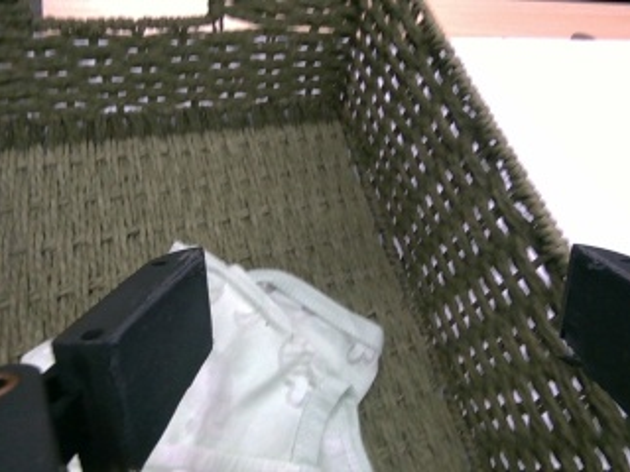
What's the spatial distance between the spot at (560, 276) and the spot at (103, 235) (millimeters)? Close to 220 mm.
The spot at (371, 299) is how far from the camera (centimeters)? 24.2 cm from the camera.
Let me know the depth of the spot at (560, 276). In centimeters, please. That's 14.2 cm.
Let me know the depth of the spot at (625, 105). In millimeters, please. About 398 mm.
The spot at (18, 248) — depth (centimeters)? The depth is 22.7 cm.
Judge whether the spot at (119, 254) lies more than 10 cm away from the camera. Yes.
